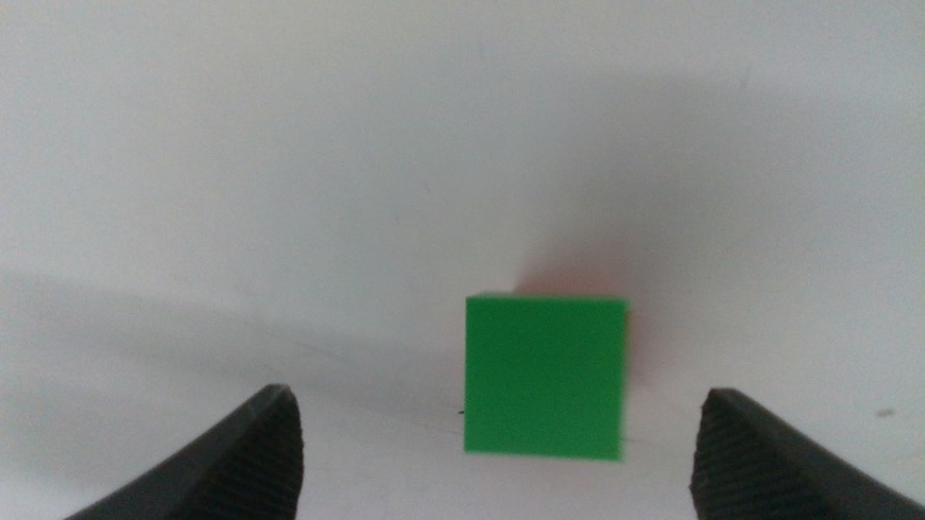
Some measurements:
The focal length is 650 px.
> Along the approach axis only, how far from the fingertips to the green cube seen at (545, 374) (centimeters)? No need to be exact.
Approximately 9 cm.
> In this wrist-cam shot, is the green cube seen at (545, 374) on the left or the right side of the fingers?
Right.
